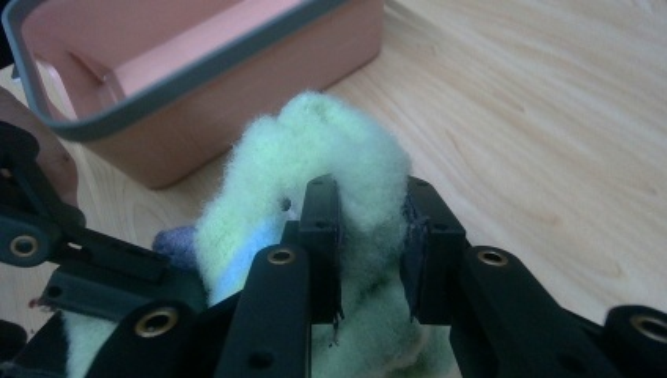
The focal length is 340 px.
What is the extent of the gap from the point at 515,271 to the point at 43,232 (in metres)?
0.10

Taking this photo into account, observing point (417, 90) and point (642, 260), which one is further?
point (417, 90)

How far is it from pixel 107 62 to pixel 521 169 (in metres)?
0.39

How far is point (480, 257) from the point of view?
71 mm

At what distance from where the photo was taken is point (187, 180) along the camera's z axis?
0.893 feet

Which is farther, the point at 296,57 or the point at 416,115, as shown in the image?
the point at 416,115

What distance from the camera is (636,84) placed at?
10.40 inches

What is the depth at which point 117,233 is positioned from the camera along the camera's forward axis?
25.6 cm

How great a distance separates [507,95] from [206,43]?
291 millimetres

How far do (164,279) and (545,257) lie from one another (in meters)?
0.21

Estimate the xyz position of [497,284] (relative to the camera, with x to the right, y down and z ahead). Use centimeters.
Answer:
(3.0, 1.7, 6.2)

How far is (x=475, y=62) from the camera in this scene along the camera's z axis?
0.976ft

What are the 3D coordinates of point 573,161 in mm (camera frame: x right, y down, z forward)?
(169, -19, 238)

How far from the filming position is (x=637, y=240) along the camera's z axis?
207mm

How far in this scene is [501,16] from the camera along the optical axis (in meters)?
0.32

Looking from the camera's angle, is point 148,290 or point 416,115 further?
point 416,115

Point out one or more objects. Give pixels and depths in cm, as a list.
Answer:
- glove (331, 148): 9.4 cm

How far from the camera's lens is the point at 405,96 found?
28.7 cm
